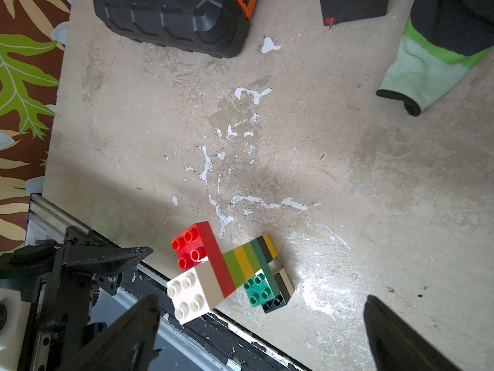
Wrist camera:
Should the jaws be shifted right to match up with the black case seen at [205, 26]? Nope
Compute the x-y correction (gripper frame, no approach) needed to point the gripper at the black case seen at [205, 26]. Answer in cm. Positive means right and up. (-6.7, 13.7)
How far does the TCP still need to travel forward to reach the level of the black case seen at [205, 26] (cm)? 25.5
